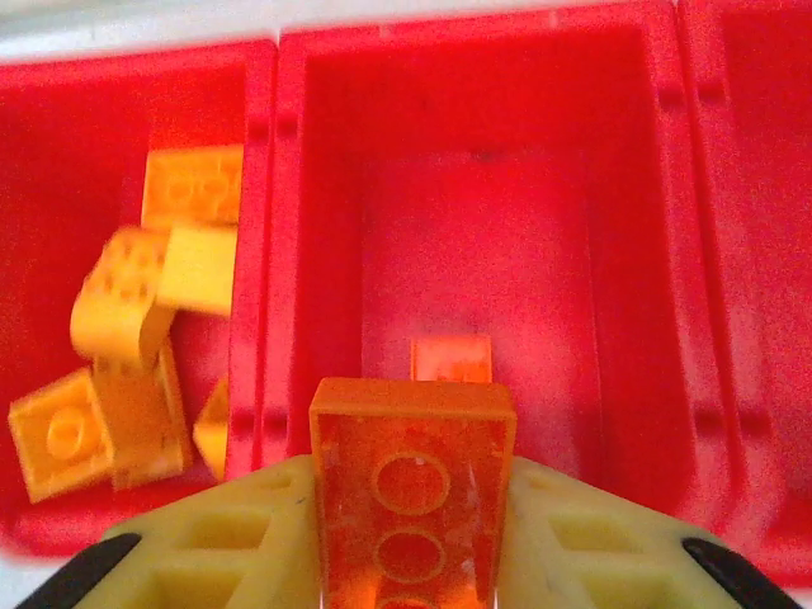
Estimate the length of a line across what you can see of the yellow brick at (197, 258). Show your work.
Actual span ≈ 3.3 cm
Endpoints: (192, 309), (201, 227)
Apparent span = √((201 − 192)² + (309 − 227)²) = 82 px
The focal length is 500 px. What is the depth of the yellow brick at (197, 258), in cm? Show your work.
Distance = focal length × actual span / apparent span = 500 × 3.3 / 82 = 20.1 cm
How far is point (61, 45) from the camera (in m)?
0.27
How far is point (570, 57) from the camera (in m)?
0.16
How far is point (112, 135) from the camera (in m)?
0.20
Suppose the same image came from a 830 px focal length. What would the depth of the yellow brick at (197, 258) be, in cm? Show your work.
Distance = focal length × actual span / apparent span = 830 × 3.3 / 82 = 33.4 cm
